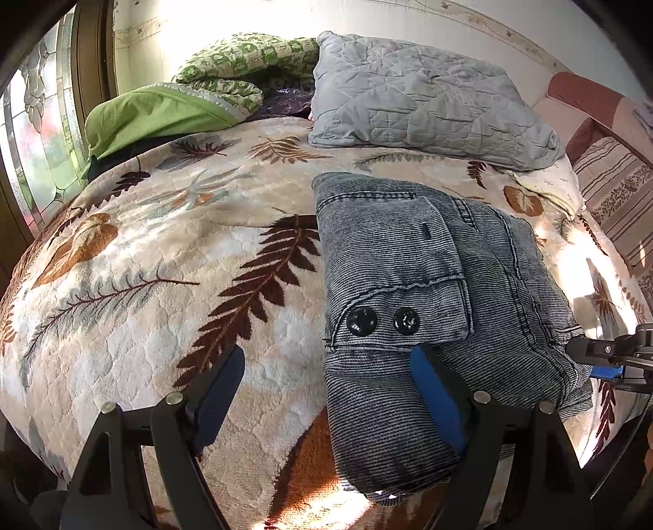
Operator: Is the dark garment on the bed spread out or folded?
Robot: Folded into a compact bundle
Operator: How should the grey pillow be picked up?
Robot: Pinch a soft edge or corner of it firmly and lift slowly, since it is bulky and can sag.
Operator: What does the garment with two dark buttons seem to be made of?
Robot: It seems to be made of dark grey denim.
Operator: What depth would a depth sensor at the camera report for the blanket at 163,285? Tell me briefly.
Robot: The scene depth at the blanket at 163,285 is 17.0 centimetres.
